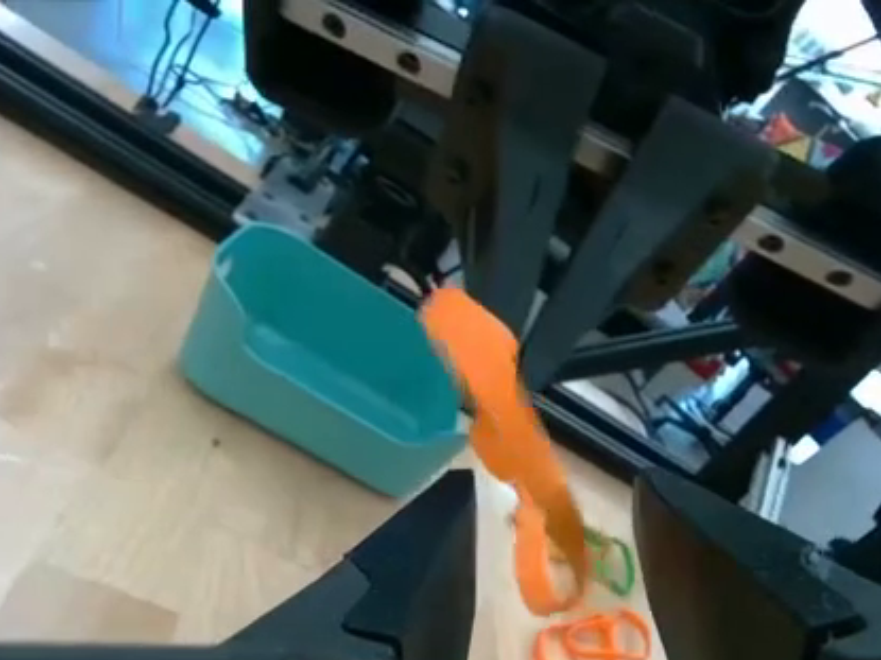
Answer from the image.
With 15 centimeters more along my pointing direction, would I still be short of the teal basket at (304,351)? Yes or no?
Yes.
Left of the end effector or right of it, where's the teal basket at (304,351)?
Left, that's it.
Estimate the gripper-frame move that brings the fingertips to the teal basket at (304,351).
Move the gripper 11.7 centimeters to the left, 6.0 centimeters down and 28.4 centimeters forward.
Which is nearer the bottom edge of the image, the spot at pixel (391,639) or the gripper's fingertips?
The spot at pixel (391,639) is closer to the bottom edge than the gripper's fingertips.
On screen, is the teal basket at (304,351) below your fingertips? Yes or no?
No.
